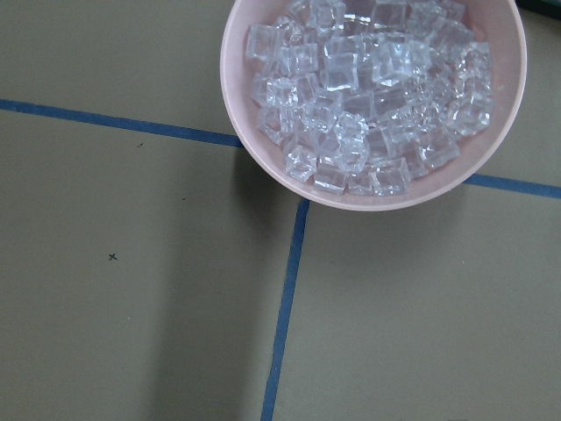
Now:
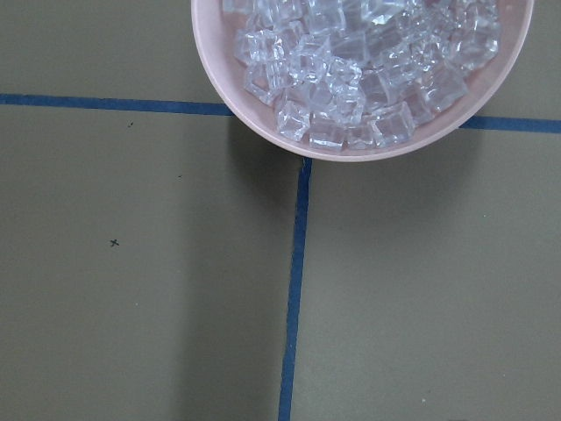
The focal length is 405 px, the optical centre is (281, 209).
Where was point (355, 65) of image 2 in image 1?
[362, 120]
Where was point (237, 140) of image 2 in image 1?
[242, 171]
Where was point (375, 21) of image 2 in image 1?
[383, 83]
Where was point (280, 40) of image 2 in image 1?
[295, 89]
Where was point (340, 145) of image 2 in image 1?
[342, 189]
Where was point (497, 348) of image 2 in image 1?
[464, 385]
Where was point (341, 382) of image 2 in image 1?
[320, 407]
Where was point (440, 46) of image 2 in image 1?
[439, 111]
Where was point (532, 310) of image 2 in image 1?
[498, 352]
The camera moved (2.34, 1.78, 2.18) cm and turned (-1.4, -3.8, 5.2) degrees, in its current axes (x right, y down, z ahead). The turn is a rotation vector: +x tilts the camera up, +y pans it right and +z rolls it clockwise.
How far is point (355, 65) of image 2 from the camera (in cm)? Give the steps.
Same point in image 1: (362, 120)
Lens distortion: small
Without the rotation = (362, 120) rotated by (1.4, 3.8, -5.2) degrees = (382, 100)
Parallax in y = 100 − 65 = 35 px
Pixels from centre = 100 − 209 = -109 px
Depth = (focal length × move down − pixels from centre × move ahead) ÷ parallax = (405 × 1.78 − (-109) × 2.18) ÷ 35 = (720.9 − (-237.62)) ÷ 35 = 958.52 ÷ 35 = 27.4 cm
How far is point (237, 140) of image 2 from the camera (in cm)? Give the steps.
Same point in image 1: (242, 171)
Lens distortion: small
Without the rotation = (242, 171) rotated by (1.4, 3.8, -5.2) degrees = (265, 164)
Parallax in x = 265 − 237 = 28 px
Pixels from centre = 265 − 281 = -16 px
Depth = (focal length × move right − pixels from centre × move ahead) ÷ parallax = (405 × 2.34 − (-16) × 2.18) ÷ 28 = (947.7 − (-34.88)) ÷ 28 = 982.58 ÷ 28 = 35.1 cm
